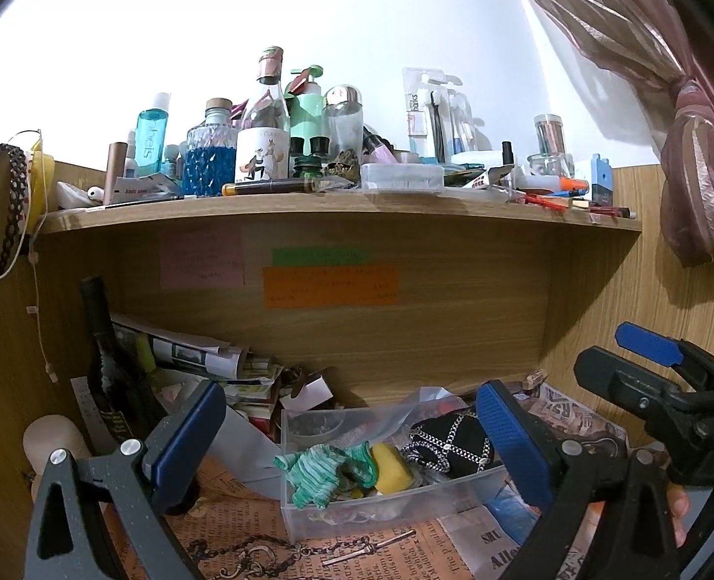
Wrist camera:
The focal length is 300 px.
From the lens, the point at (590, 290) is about 39.7 cm away.
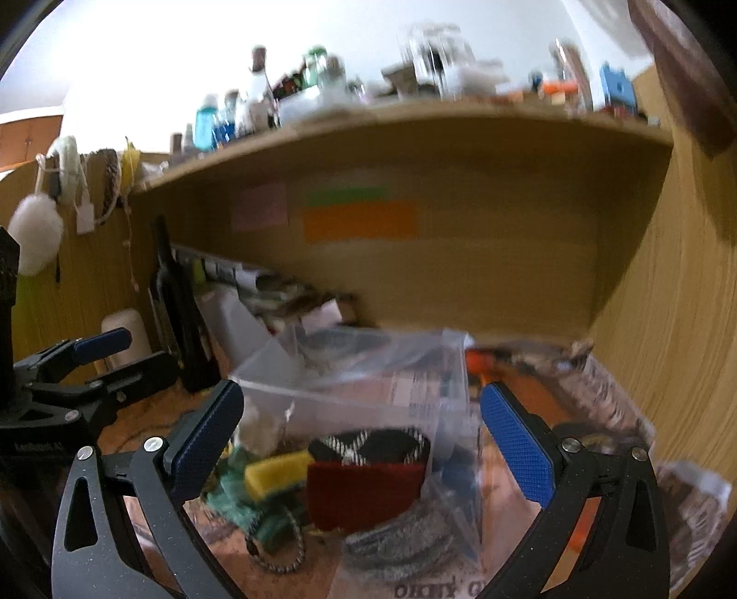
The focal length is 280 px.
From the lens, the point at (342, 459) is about 21.5 cm away.
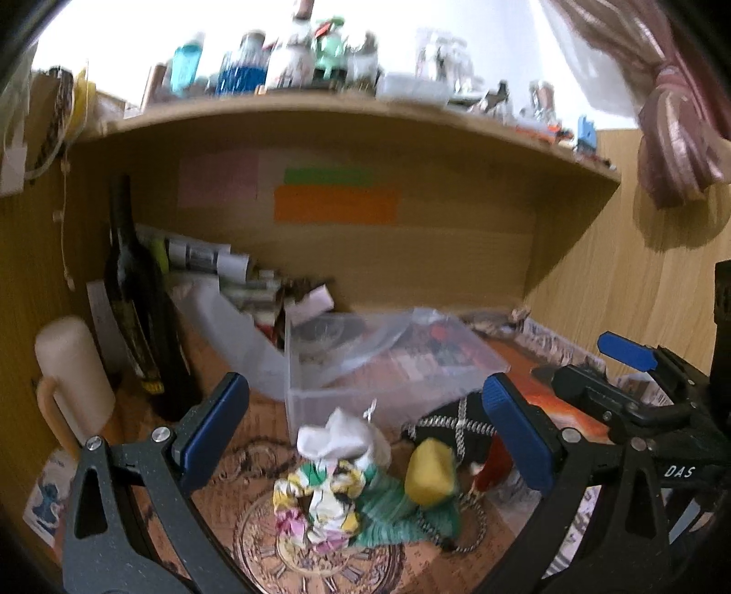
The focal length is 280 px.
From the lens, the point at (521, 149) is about 27.0 cm away.
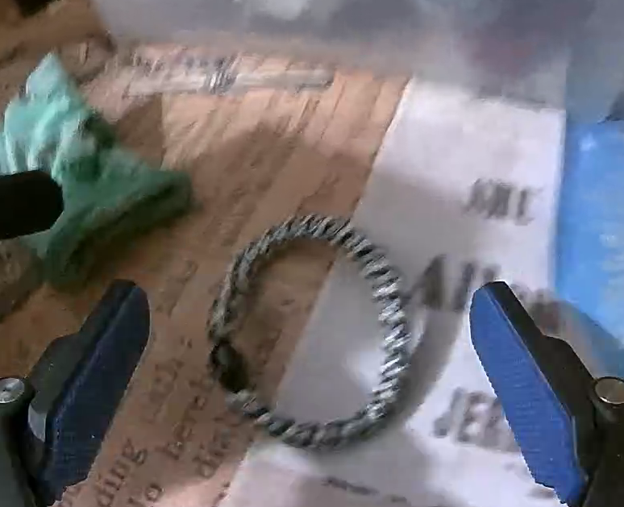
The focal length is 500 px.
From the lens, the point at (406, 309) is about 13.7 cm away.
